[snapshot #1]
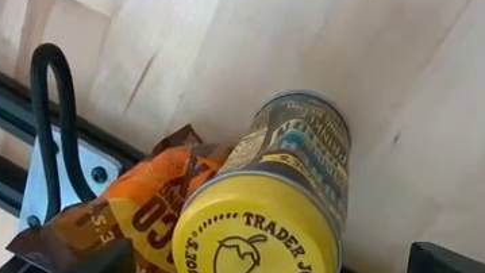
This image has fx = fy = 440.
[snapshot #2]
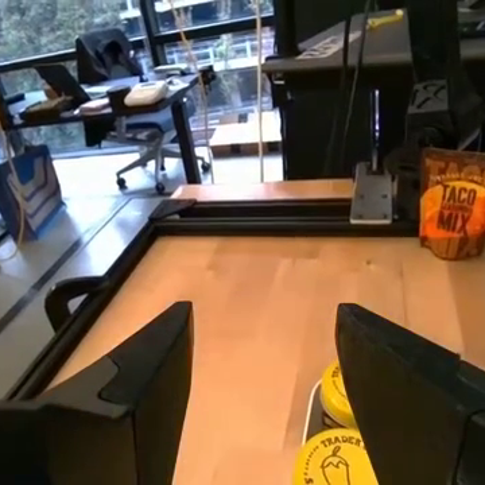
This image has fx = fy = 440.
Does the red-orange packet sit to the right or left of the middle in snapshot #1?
Left

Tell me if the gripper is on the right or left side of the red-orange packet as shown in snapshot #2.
Left

